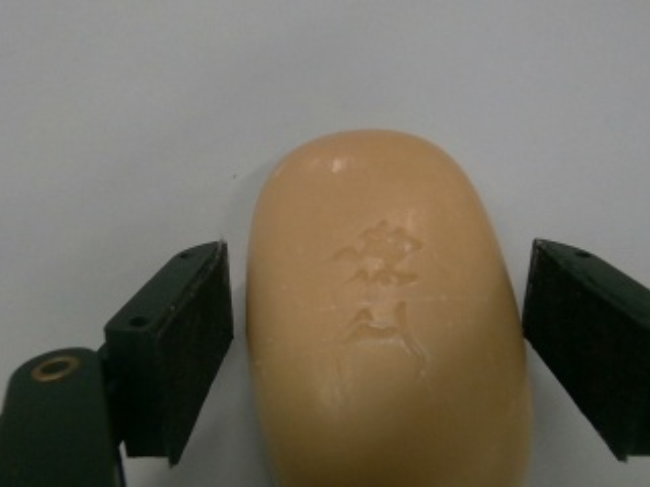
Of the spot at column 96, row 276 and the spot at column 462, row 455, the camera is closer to the spot at column 462, row 455.
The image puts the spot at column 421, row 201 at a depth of 3.8 inches.
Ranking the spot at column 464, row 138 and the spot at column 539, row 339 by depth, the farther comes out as the spot at column 464, row 138.
